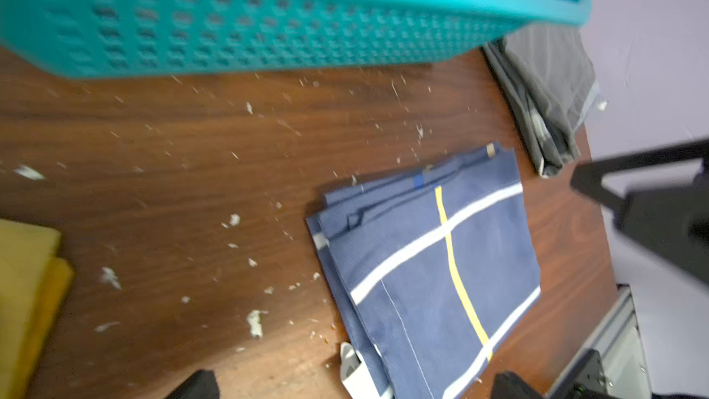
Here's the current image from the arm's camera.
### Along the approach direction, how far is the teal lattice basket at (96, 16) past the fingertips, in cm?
around 4.0 centimetres

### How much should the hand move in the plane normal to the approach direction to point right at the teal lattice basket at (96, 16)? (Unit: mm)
left 81 millimetres / up 100 millimetres

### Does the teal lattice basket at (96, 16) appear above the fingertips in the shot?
yes

